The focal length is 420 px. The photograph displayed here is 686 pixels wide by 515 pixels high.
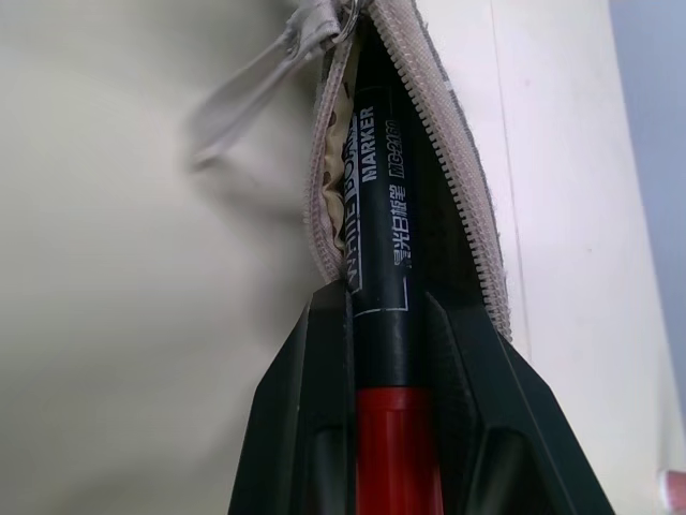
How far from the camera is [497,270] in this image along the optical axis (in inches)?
3.58

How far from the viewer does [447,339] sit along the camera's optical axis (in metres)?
0.072

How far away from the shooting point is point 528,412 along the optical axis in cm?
6.0

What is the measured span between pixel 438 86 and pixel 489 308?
1.88 inches

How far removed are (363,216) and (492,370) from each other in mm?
42

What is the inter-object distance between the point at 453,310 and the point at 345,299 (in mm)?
21

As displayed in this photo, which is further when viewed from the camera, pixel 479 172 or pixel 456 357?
pixel 479 172

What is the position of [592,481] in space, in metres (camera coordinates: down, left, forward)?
(0.030, -0.034, 0.055)

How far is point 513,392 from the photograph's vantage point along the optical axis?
6.2cm

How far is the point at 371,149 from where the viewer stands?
0.316ft

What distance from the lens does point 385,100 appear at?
0.099m

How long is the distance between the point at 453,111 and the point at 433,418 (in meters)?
0.062

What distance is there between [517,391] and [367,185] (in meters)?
0.052

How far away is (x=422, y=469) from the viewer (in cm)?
7.4

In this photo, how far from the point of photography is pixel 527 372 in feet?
0.215

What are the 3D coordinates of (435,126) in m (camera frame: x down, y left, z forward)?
(-0.027, -0.020, 0.085)

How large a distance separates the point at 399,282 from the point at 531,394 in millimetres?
32

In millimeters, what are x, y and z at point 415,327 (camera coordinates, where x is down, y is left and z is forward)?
(14, -15, 82)

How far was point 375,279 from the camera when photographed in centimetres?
8.6
